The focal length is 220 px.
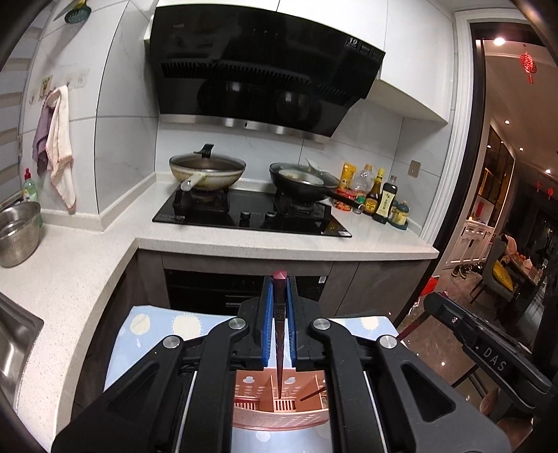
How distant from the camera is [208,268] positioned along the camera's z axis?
659mm

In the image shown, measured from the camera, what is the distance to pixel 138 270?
600mm

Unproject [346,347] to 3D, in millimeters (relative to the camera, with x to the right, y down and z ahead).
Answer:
(22, 41, 61)

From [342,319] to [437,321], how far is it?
5.860 feet

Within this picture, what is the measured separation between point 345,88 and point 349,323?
0.842 metres

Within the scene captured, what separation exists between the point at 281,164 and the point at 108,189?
73.2 centimetres

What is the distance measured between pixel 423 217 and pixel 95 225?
147.5cm

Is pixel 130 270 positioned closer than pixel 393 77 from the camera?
Yes

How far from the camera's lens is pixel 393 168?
1267 mm

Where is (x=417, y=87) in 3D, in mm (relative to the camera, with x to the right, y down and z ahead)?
(636, -639, 677)

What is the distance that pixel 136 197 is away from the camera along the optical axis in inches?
30.62

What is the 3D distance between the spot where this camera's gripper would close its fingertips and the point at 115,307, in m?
0.510

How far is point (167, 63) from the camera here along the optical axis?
56.0cm

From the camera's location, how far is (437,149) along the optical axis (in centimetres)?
88.5

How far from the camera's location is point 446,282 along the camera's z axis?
84.54 inches

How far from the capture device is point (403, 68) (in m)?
0.629

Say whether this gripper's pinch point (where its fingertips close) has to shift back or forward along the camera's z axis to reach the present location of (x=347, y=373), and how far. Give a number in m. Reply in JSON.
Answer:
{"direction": "back", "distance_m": 0.080}

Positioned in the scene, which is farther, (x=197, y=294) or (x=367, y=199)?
(x=367, y=199)

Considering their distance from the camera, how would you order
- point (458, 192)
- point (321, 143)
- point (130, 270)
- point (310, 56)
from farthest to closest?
point (321, 143), point (458, 192), point (310, 56), point (130, 270)

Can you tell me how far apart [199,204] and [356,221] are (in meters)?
0.745

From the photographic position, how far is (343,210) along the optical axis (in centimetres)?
114.7

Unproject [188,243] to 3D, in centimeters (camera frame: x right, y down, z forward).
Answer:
(-26.8, 5.0, 59.3)

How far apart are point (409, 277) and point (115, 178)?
4.458 ft

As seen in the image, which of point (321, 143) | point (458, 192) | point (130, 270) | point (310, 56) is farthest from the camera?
point (321, 143)

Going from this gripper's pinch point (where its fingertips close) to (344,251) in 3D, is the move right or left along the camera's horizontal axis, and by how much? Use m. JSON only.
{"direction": "right", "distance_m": 0.230}

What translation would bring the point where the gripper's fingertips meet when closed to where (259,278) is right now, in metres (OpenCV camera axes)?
(-0.067, 0.146, 0.595)

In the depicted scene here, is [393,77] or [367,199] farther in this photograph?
[367,199]
